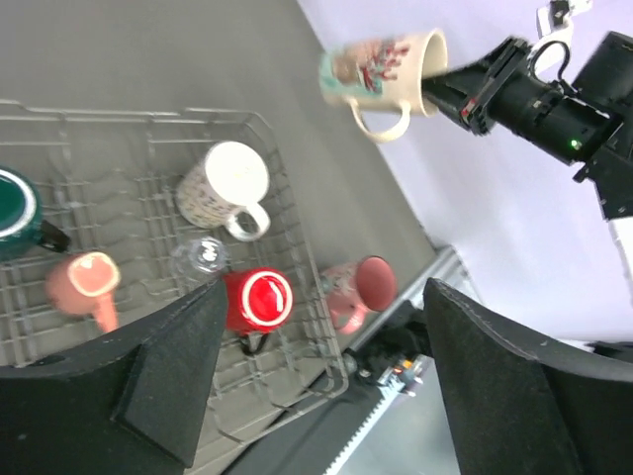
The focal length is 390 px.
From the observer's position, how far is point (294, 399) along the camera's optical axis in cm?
59.8

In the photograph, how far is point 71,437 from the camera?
0.203 feet

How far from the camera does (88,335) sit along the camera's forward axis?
0.463 meters

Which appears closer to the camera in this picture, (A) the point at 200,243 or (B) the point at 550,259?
(A) the point at 200,243

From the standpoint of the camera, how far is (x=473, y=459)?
3.92 inches

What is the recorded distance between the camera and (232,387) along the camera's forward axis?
54.6cm

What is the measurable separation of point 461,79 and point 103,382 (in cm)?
48.0

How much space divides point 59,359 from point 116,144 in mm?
540

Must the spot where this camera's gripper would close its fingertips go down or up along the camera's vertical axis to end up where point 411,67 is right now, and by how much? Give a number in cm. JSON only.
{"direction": "up", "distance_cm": 20.0}

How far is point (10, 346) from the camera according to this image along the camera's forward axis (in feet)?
1.376

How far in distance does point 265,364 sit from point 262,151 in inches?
13.97

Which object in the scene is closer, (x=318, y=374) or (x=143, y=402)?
(x=143, y=402)

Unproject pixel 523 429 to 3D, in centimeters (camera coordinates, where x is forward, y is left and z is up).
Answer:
(7.4, -3.9, -3.7)

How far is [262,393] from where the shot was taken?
57.1 cm

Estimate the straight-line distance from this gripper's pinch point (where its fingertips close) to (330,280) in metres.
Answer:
0.482

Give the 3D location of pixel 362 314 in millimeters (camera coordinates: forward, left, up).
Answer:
(575, -61, -113)

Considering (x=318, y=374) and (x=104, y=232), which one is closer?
(x=104, y=232)

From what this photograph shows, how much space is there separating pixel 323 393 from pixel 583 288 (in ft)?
1.829

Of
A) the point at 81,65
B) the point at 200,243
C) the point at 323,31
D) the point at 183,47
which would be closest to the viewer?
the point at 200,243

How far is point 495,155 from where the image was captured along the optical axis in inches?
29.61

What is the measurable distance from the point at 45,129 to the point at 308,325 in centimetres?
46.4

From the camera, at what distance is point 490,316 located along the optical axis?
0.338 ft

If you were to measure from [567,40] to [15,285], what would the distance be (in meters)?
0.674

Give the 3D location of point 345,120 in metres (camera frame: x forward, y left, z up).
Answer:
(0.814, -0.051, 0.248)

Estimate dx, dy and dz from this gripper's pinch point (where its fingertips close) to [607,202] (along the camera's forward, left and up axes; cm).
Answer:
(22.3, -27.8, 5.4)

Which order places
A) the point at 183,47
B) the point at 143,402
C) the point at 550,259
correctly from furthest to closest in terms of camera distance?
the point at 550,259 > the point at 183,47 > the point at 143,402

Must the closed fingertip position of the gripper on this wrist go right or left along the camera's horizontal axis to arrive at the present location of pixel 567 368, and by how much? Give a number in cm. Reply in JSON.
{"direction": "right", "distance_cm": 4.1}
